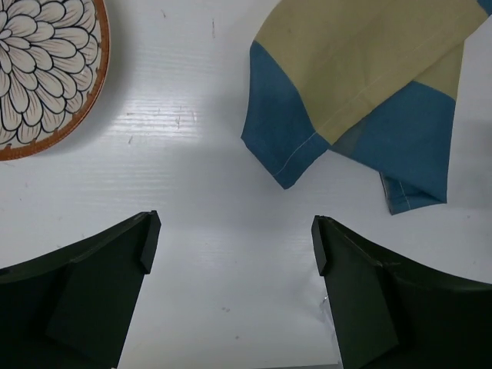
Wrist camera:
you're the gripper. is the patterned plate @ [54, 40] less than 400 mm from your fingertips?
yes
